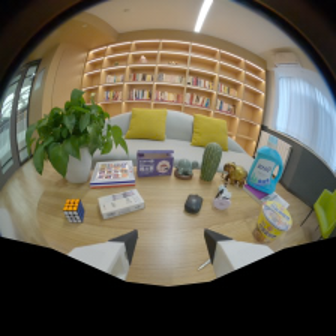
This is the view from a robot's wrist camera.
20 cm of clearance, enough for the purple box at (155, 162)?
yep

